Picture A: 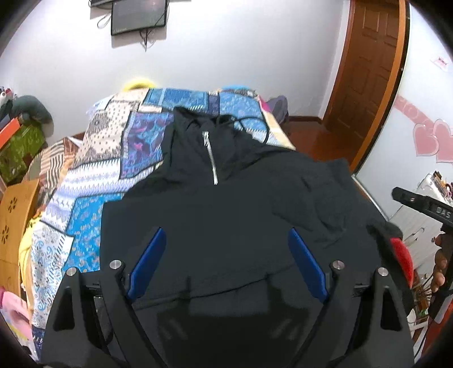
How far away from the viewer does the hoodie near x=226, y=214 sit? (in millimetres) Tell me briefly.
288 millimeters, roughly.
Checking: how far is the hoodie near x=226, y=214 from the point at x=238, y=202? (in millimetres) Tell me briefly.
It comes to 32 millimeters.
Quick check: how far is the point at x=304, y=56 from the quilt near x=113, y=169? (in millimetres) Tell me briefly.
1924 millimeters
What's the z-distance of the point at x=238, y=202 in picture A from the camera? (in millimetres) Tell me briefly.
Approximately 302 millimeters.
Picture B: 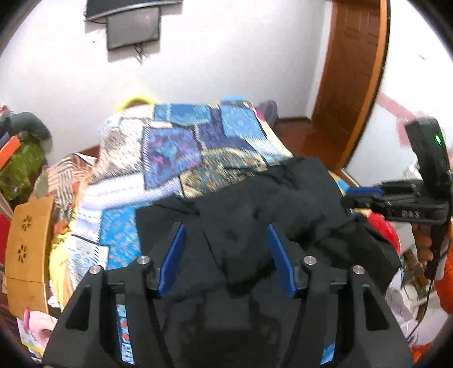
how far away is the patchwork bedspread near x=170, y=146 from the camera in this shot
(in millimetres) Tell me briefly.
Around 539 millimeters.
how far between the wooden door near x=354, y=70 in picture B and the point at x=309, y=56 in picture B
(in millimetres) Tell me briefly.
Somewhere around 570 millimeters.
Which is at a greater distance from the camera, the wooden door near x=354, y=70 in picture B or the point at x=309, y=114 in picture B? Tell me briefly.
The point at x=309, y=114 in picture B is more distant.
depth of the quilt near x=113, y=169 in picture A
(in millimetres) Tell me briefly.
Close to 410 millimeters.
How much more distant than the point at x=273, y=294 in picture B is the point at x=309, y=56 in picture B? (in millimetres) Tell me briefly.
I'd say 1270 millimeters.
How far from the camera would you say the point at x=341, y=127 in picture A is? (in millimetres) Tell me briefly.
About 1706 millimeters from the camera.
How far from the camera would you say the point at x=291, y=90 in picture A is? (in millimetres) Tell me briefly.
That's 1605 millimeters.
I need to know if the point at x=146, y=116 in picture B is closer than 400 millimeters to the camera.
Nope.
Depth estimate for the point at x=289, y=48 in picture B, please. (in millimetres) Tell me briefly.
It's roughly 1354 millimeters from the lens.
